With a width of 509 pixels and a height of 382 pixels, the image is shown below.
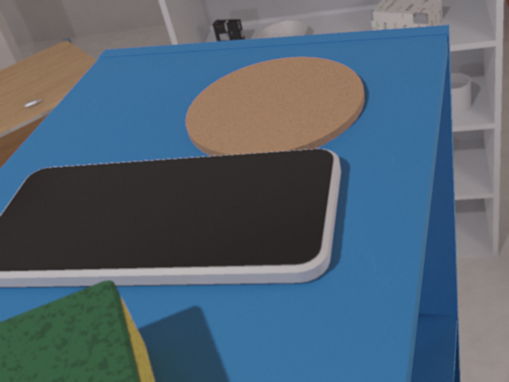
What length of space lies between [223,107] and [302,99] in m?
0.04

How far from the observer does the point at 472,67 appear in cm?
187.5

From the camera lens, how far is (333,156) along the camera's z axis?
0.881 ft

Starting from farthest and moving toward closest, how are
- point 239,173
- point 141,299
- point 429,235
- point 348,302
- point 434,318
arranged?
point 434,318
point 429,235
point 239,173
point 141,299
point 348,302

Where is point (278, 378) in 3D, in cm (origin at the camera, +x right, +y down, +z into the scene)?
(0.7, 5.7, 20.0)

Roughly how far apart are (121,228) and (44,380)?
93mm

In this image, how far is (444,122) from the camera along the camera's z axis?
0.38 m

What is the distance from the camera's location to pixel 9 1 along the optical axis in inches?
157.49

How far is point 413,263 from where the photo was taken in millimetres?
224

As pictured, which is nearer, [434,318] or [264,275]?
[264,275]

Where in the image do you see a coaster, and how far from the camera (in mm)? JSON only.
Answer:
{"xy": [276, 107], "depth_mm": 316}

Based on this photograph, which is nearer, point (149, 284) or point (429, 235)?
point (149, 284)

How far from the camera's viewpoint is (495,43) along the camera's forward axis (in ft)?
5.06

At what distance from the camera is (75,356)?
17.9 cm

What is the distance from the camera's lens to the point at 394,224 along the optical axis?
0.24m

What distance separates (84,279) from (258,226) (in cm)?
6.8

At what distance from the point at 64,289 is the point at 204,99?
0.13 meters

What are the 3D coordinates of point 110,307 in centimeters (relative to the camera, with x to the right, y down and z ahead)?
(-4.2, 3.4, 19.2)
